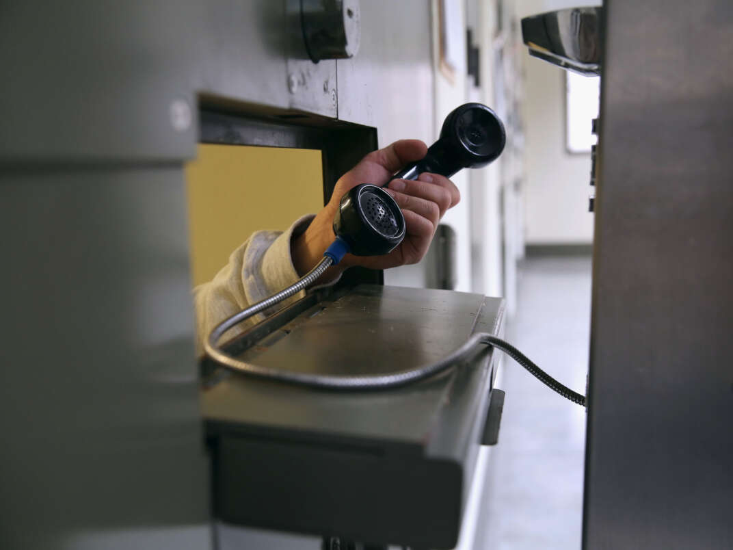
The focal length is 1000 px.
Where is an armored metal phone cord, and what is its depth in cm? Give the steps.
Pixel: (362, 381)
Opposite edges: (210, 332), (585, 397)
Span in pixels = sqrt((585 - 210)**2 + (397 - 332)**2) = 381 px
Physical span ~ 38.0 cm
Distance from the camera = focal length * physical span / span in pixels = 1000 * 38.0 / 381 = 99.7 cm
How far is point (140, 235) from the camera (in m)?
0.886
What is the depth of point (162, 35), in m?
0.907
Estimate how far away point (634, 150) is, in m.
1.059
